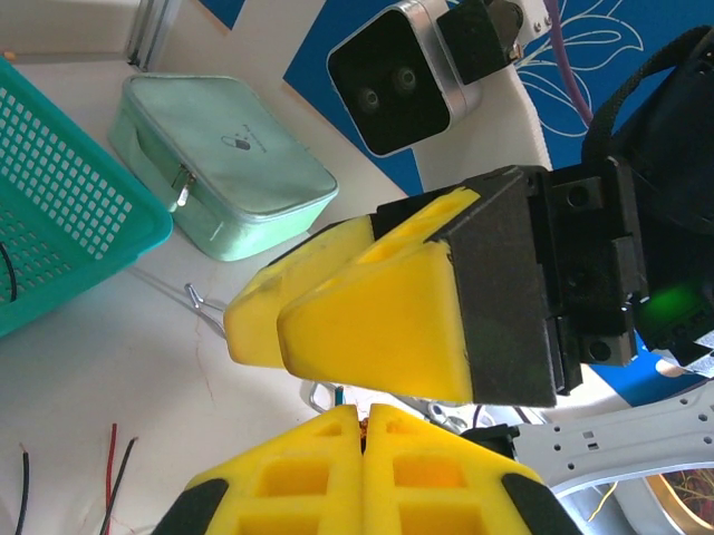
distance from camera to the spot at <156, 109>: 517 mm
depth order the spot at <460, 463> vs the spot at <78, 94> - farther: the spot at <78, 94>
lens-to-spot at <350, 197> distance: 727 mm
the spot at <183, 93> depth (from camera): 569 mm
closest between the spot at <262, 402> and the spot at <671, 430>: the spot at <671, 430>
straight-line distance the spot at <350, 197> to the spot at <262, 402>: 378 mm
